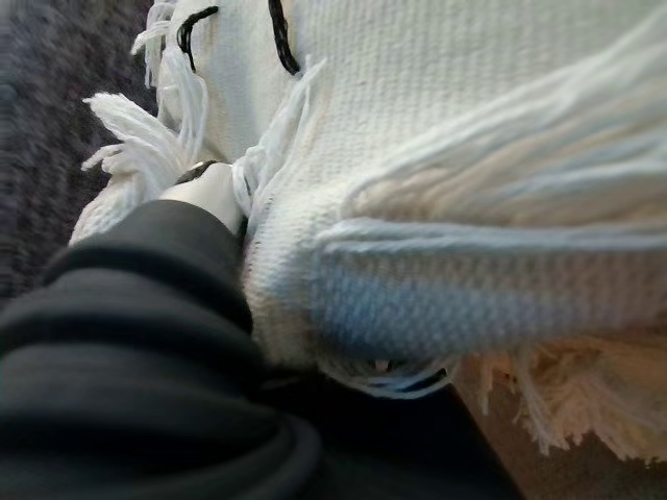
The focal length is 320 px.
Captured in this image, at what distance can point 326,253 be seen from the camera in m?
0.07

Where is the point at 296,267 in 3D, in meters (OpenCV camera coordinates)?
(-0.003, 0.007, 0.068)

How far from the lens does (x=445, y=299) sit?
0.06m

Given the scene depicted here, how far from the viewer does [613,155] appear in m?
0.05

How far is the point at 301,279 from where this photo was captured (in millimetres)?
68

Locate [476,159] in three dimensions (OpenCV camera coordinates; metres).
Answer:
(0.029, -0.012, 0.057)

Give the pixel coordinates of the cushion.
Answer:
[438,156]

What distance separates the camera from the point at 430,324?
0.07 meters

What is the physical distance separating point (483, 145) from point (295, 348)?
56 mm

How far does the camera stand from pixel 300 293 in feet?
0.23

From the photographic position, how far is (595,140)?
51 millimetres

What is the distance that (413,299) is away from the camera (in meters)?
0.06
